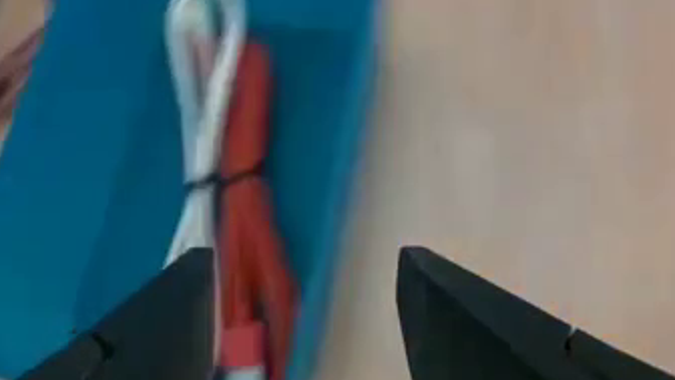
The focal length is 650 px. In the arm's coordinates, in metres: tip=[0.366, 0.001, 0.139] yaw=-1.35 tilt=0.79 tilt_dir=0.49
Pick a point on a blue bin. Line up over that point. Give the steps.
Blue bin: at (79, 212)
Going straight down, the gripper lands at: (375, 357)
Gap right in the picture ~ -0.117 m
Gap up in the picture ~ 0.062 m
Picture right, in the arm's axes = (cos(yaw), sin(yaw)) = (cos(-1.35), sin(-1.35)) = (0.219, -0.976)
Picture up, in the arm's axes = (-sin(yaw), cos(yaw)) = (0.976, 0.219)
Move = gap right * picture right + gap up * picture up = -0.117 * (0.219, -0.976) + 0.062 * (0.976, 0.219) = (0.035, 0.128) m
New position = tip + move = (0.366, 0.001) + (0.035, 0.128) = (0.401, 0.129) m
Length of the move = sqrt(0.035**2 + 0.128**2) = 0.133 m
Lined up before moving (within 0.02 m)? 0.133 >= 0.02, so no
